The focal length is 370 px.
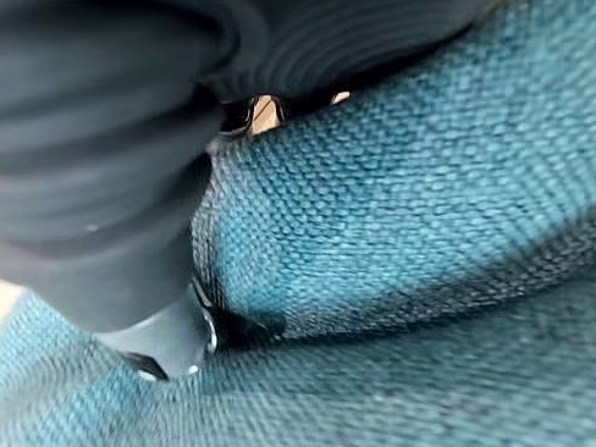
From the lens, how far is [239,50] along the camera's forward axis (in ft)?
0.19

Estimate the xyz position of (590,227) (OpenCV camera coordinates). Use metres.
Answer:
(0.059, 0.001, 0.080)

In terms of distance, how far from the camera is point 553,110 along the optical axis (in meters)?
0.08

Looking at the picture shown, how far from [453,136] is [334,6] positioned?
0.04 m

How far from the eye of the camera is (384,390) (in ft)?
0.23

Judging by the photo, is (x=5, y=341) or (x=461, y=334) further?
(x=5, y=341)

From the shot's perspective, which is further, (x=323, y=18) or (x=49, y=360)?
(x=49, y=360)

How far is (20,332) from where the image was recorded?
0.10 m

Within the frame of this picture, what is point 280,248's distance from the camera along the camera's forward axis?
8.2 cm

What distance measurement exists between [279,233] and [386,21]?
45 mm

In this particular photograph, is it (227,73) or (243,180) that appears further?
(243,180)

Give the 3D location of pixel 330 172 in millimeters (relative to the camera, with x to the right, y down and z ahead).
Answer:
(7, -11, 80)

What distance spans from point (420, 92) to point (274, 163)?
0.03 m

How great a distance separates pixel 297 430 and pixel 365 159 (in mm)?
55

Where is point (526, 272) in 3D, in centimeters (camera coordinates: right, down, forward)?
(4.6, 1.0, 8.0)

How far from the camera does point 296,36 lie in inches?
2.48

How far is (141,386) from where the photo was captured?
0.08 metres

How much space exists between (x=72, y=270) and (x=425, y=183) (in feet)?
0.22

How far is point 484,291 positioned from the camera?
8.0cm

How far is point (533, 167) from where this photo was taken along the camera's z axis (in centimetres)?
7.8
